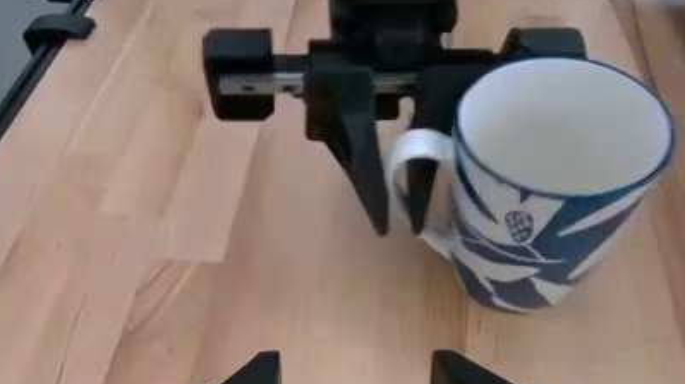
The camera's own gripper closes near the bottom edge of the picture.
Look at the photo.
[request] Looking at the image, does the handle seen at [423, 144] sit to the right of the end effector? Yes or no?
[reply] yes
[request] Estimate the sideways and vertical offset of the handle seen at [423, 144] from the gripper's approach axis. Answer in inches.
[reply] 1.6in to the right / 0.9in up
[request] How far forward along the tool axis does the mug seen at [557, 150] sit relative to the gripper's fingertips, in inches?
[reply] 6.3in
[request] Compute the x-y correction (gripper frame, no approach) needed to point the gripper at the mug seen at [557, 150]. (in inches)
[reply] 4.0in to the right / 0.8in up
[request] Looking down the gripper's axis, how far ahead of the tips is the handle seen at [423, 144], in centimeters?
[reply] 15.9cm
